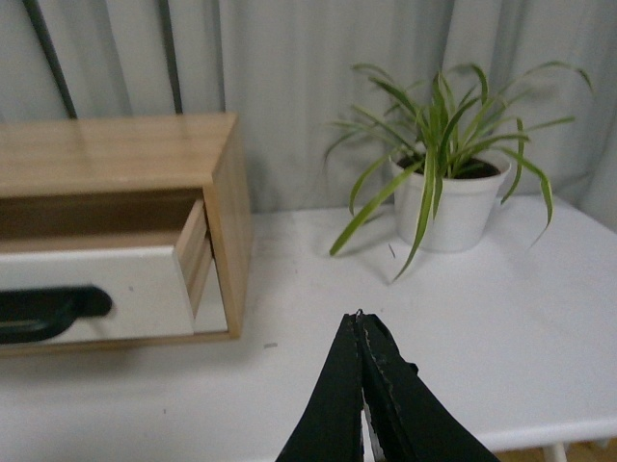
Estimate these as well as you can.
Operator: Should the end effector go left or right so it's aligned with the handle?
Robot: left
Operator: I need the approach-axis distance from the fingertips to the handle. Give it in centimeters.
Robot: 11.4
